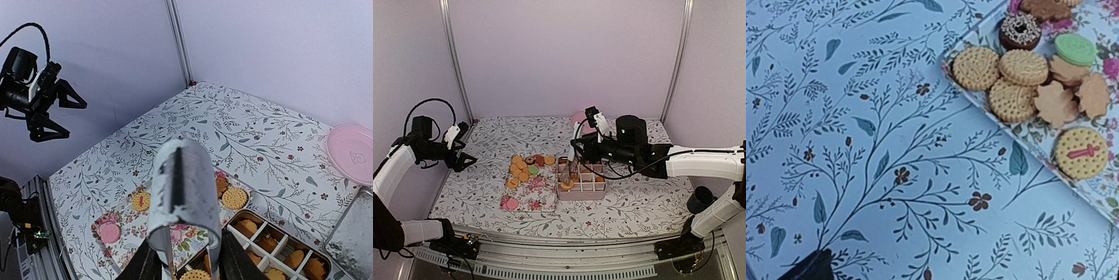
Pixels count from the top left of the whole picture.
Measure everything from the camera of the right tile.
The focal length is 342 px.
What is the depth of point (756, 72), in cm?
38.0
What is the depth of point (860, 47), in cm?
37.7
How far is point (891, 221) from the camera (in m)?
0.287
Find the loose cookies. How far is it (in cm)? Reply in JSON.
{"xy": [1023, 65], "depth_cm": 31.7}
